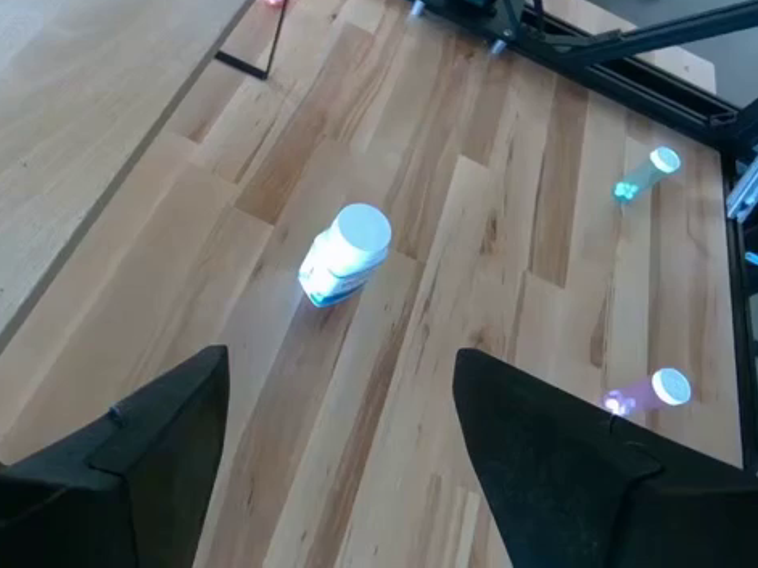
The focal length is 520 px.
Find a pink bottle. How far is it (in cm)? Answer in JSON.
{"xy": [649, 393], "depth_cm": 39.2}
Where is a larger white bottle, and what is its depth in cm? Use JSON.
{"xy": [346, 253], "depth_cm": 34.6}
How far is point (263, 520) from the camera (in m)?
0.334
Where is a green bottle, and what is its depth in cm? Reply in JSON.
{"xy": [649, 171], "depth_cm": 51.2}
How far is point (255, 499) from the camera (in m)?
0.339
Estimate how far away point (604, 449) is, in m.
0.065
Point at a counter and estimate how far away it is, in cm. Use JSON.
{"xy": [462, 245], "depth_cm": 47.0}
